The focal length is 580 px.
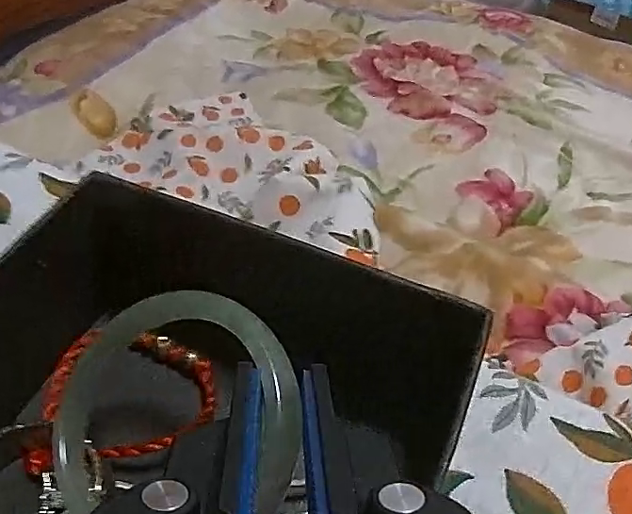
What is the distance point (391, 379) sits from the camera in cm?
16.1

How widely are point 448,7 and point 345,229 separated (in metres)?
0.822

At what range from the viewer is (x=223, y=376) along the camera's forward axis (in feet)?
0.609

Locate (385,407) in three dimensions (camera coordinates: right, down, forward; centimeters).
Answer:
(2.1, 4.5, 16.8)

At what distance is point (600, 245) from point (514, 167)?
17.0 centimetres

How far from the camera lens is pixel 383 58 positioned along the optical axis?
3.168 ft

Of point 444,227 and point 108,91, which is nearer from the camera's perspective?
point 444,227

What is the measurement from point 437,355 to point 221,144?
22.93 inches

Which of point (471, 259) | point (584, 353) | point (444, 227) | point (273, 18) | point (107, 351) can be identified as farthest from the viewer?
point (273, 18)

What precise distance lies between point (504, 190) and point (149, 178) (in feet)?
1.456

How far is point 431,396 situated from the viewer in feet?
0.508

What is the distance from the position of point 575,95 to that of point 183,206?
0.949 meters

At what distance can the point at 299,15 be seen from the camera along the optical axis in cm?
107.5

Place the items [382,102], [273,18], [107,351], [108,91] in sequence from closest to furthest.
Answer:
[107,351]
[108,91]
[382,102]
[273,18]

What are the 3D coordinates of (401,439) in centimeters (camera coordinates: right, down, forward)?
(2.6, 5.5, 16.9)

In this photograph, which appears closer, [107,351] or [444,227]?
[107,351]

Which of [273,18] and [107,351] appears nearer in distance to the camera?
[107,351]

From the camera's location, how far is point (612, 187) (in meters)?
0.743

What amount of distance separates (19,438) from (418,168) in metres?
0.642

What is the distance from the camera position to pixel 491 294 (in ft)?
1.880

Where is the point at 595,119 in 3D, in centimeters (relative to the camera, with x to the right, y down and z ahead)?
(47.1, -22.5, 87.5)

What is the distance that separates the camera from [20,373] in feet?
0.531

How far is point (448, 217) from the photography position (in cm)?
66.9
